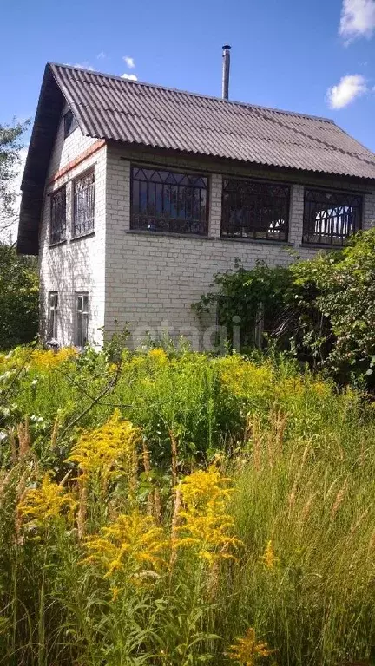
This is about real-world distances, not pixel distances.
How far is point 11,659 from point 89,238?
8.98 meters

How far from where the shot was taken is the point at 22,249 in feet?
48.6

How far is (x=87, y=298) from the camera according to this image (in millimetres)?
10617

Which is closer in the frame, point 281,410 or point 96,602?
point 96,602

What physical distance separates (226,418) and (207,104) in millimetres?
10200

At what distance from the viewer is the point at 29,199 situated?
1386 centimetres

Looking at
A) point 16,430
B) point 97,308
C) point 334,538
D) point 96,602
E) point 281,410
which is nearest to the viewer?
point 96,602

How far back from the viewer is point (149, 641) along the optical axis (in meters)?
1.68

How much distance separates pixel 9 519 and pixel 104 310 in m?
7.28

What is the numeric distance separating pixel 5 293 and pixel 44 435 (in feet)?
40.1

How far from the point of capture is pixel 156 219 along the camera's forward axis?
31.8 ft

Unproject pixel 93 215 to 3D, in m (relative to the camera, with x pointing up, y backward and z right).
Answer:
(2.43, -10.18, -1.95)

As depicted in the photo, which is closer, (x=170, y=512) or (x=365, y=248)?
(x=170, y=512)

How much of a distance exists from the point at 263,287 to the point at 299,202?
3081 mm

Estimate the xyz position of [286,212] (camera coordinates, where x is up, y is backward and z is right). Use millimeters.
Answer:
(2707, -10992, 2202)

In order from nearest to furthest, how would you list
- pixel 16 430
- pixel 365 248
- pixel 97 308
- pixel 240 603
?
1. pixel 240 603
2. pixel 16 430
3. pixel 365 248
4. pixel 97 308

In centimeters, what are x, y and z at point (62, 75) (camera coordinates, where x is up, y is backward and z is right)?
(554, -1055, -267)

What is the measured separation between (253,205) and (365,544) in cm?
923

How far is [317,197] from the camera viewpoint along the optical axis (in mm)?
11242

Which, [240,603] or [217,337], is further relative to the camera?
[217,337]

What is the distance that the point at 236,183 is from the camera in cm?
1047

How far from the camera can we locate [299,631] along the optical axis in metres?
1.83

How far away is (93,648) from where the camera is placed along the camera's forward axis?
1.49m
